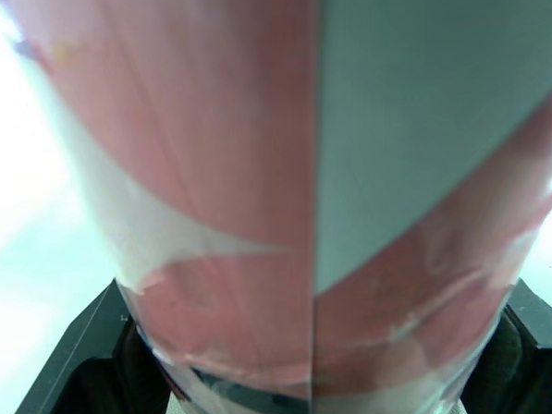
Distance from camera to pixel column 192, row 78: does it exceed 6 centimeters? No.
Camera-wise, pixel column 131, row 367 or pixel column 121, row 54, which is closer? Pixel column 121, row 54.
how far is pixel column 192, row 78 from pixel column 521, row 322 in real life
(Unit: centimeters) 6.4 centimeters.
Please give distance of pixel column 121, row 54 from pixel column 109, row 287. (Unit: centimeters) 4.8 centimeters.
